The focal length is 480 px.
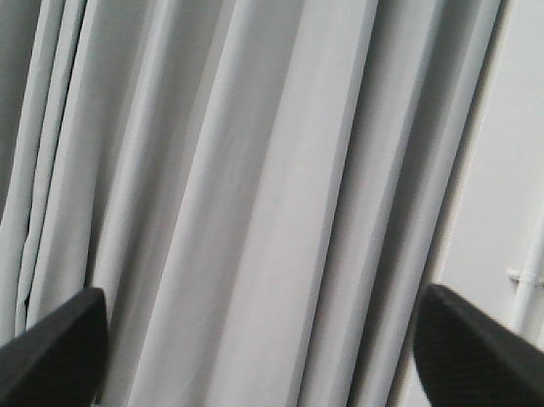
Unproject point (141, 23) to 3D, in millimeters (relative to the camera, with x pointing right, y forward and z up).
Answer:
(-199, 724, 274)

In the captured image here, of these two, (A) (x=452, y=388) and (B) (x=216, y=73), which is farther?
(B) (x=216, y=73)

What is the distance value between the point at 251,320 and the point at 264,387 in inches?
3.88

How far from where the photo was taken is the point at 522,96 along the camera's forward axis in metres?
0.662

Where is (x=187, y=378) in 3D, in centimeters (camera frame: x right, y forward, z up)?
(-12.7, 72.5, -26.0)

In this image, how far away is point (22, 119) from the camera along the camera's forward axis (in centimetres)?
68.6

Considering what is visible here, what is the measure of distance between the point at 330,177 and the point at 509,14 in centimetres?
33.5

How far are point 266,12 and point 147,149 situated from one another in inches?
10.36

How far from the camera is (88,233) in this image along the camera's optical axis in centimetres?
72.4

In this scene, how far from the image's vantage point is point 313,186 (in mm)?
702

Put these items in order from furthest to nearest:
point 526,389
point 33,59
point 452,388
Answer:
point 33,59, point 452,388, point 526,389

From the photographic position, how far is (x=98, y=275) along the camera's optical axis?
711mm

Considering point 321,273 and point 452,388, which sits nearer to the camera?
point 452,388

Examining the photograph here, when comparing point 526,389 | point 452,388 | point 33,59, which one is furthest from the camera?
point 33,59

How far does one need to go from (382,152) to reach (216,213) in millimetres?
259

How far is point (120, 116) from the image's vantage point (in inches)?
28.87

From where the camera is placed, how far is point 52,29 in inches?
26.95

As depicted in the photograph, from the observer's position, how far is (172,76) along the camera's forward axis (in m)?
0.702

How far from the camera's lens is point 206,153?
687mm

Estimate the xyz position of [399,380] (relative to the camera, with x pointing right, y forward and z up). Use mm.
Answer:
(190, 725, -262)

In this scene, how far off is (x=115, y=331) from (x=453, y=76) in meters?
0.622

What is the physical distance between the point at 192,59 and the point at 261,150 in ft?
0.567
